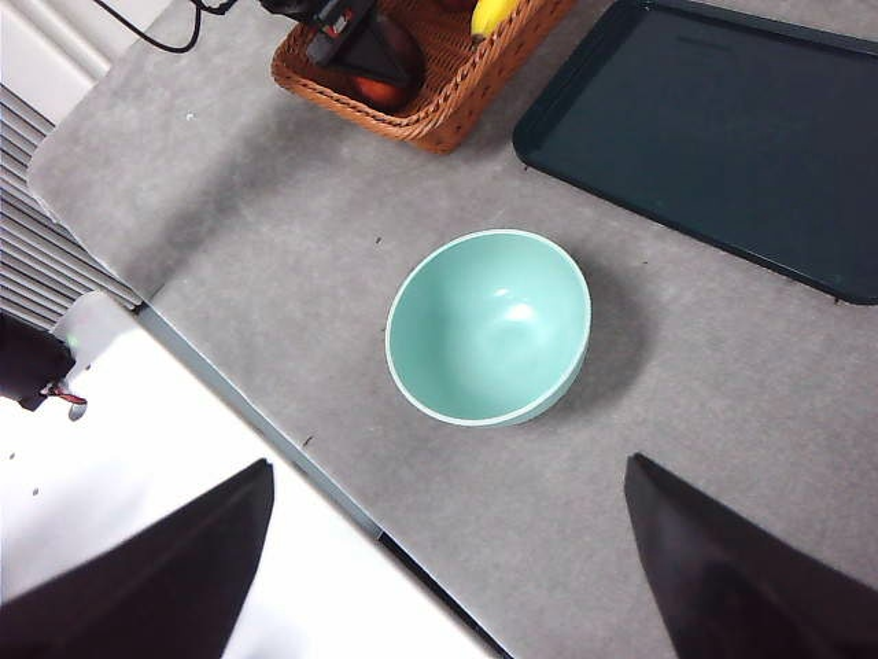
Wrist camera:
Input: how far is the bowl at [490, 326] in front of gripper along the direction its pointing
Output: ~27.0 cm.
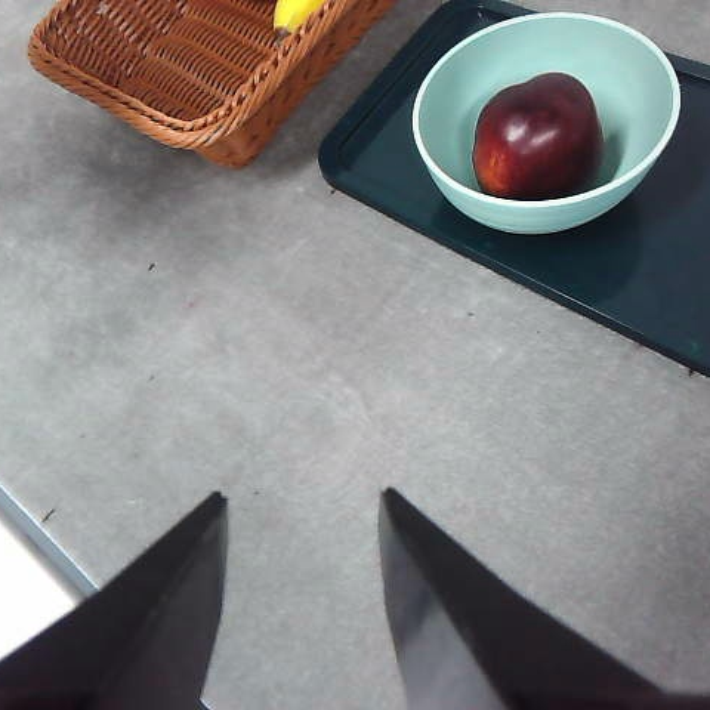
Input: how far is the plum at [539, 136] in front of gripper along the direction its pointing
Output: ~22.3 cm.
